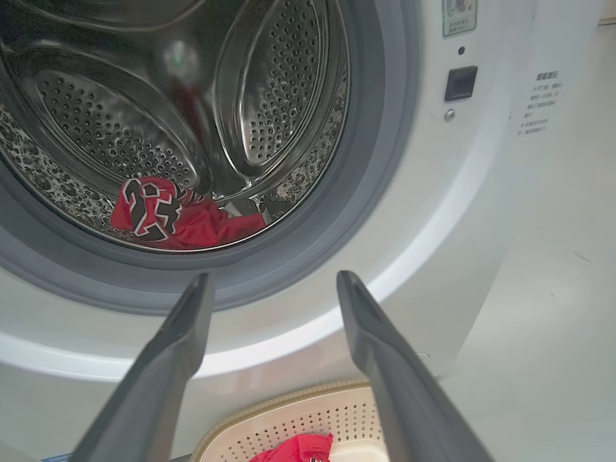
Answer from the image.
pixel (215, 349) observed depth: 31.0cm
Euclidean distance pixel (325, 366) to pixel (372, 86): 29.3cm
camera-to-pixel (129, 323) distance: 26.6cm
